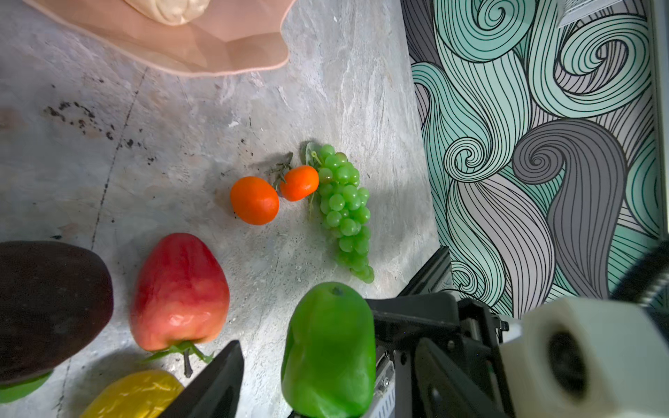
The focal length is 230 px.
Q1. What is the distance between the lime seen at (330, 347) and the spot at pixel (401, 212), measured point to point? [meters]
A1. About 0.422 m, straight-line.

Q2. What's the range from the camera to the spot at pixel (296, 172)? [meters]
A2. 0.239 m, roughly.

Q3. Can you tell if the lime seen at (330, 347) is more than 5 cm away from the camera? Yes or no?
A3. yes

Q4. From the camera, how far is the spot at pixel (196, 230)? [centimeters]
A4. That's 19.6 cm.

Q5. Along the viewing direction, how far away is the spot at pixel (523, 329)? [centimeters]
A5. Its depth is about 10.1 cm.

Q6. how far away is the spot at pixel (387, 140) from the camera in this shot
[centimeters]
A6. Maybe 47.2 cm.

